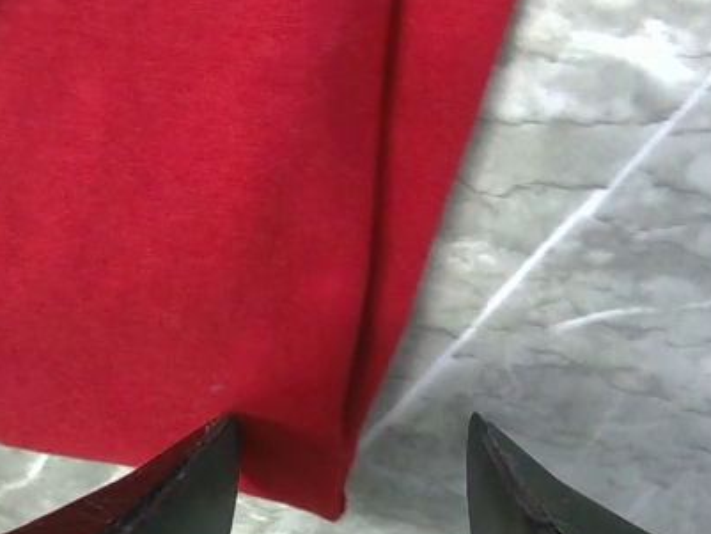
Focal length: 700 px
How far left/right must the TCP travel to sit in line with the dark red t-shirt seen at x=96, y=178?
4.6 centimetres to the left.
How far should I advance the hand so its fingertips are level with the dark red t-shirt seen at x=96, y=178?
2.5 centimetres.
